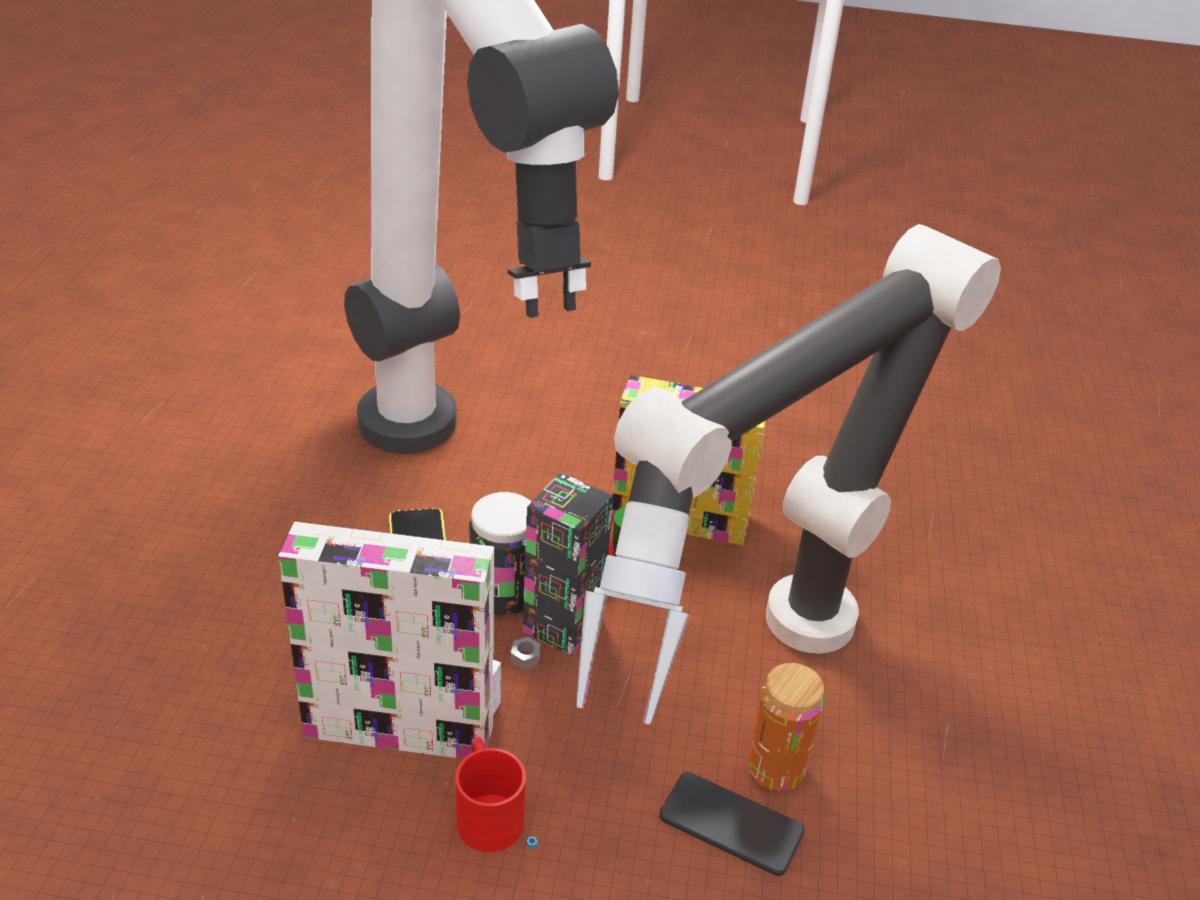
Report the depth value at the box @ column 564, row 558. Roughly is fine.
1.4 m.

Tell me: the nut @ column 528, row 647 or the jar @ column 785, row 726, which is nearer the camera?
The jar.

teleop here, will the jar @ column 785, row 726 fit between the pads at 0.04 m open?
No.

